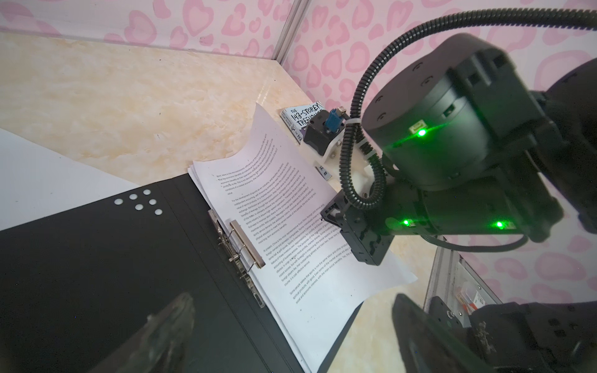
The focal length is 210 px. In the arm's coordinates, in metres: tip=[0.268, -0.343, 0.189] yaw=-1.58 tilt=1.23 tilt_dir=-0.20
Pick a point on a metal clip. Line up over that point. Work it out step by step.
Metal clip: pixel (224, 242)
Spot straight below the gripper: (205, 349)
Error right in the picture ≈ -0.003 m
Error up in the picture ≈ 0.108 m
Picture right, in the arm's axes = (cos(yaw), sin(yaw)) = (cos(-1.58), sin(-1.58)) = (-0.009, -1.000)
Picture up, in the arm's axes = (-sin(yaw), cos(yaw)) = (1.000, -0.009)
Move = error right × picture right + error up × picture up = -0.003 × (-0.009, -1.000) + 0.108 × (1.000, -0.009) = (0.108, 0.002) m
Goal = tip + move = (0.268, -0.343) + (0.108, 0.002) = (0.376, -0.341) m
Distance to move = √(0.108² + 0.002²) = 0.108 m
Lined up to begin with (within 0.02 m)? 0.108 ≥ 0.02, so no
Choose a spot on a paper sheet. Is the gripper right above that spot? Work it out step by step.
Paper sheet: pixel (262, 187)
Spot straight below the gripper: (205, 349)
Error right in the picture ≈ 0.039 m
Error up in the picture ≈ 0.213 m
Picture right, in the arm's axes = (cos(yaw), sin(yaw)) = (cos(-1.58), sin(-1.58)) = (-0.009, -1.000)
Picture up, in the arm's axes = (-sin(yaw), cos(yaw)) = (1.000, -0.009)
Move = error right × picture right + error up × picture up = 0.039 × (-0.009, -1.000) + 0.213 × (1.000, -0.009) = (0.213, -0.041) m
Goal = tip + move = (0.268, -0.343) + (0.213, -0.041) = (0.481, -0.384) m
Distance to move = √(0.213² + (-0.041)²) = 0.217 m
Lined up (within 0.02 m)? 0.217 ≥ 0.02, so no
